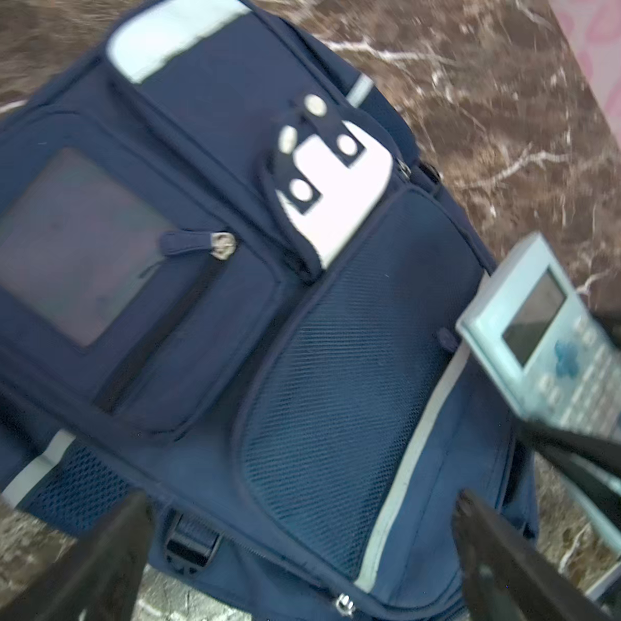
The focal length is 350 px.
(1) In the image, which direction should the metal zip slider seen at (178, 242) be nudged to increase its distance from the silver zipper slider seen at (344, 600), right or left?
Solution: left
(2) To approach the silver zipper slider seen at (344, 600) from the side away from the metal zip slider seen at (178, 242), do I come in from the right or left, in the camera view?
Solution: right
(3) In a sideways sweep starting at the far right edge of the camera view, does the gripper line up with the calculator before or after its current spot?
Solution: before
